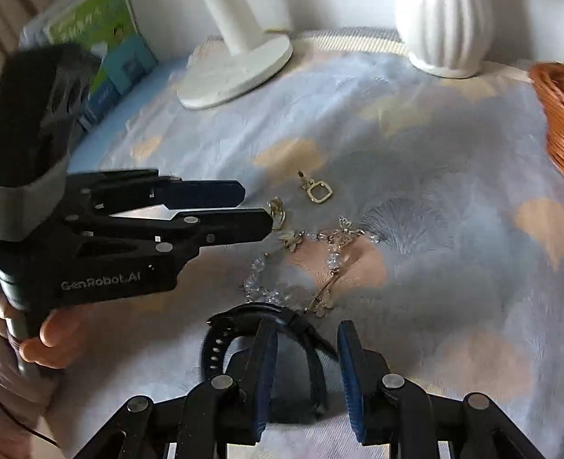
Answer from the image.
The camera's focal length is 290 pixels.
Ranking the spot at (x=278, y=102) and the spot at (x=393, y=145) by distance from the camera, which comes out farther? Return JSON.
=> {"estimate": "spot at (x=278, y=102)"}
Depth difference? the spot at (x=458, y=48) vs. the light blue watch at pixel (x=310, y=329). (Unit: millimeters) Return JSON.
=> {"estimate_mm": null}
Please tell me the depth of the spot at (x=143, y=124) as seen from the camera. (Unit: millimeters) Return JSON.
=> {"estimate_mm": 352}
